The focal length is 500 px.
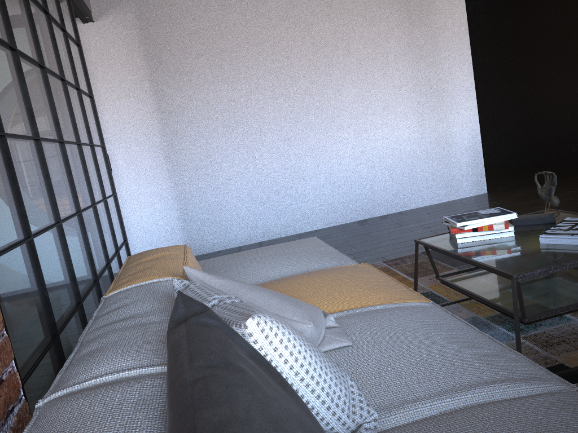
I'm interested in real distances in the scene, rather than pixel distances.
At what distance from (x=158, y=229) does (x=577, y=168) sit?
5.06 m

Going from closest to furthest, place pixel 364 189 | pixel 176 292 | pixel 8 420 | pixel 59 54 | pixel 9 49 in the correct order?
pixel 8 420 → pixel 176 292 → pixel 9 49 → pixel 59 54 → pixel 364 189

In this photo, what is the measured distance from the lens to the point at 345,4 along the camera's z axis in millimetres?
5090

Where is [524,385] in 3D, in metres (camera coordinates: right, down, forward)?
(0.51, 0.36, 1.09)

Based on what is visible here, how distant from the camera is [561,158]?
6.53 metres

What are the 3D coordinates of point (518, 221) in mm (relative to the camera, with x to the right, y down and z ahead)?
(1078, 7, 2351)

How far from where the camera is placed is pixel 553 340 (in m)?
2.04

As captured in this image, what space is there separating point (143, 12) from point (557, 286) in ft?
14.0

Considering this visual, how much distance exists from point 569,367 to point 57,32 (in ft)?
10.5

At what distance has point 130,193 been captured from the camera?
490 cm

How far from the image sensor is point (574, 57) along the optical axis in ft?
19.6

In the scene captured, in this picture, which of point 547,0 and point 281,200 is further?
point 547,0

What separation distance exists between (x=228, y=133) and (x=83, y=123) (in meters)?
1.92

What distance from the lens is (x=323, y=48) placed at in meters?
5.10

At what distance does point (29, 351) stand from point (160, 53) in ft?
12.5

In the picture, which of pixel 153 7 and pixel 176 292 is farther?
pixel 153 7

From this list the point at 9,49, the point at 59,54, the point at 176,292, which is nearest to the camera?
the point at 176,292

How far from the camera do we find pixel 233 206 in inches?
202

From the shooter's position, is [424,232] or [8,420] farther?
[424,232]

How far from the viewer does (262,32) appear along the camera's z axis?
16.3 feet

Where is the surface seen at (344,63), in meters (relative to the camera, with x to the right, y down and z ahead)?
(0.57, -1.61, 5.16)

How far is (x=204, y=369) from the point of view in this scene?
2.27 ft

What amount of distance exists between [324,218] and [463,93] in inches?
80.6
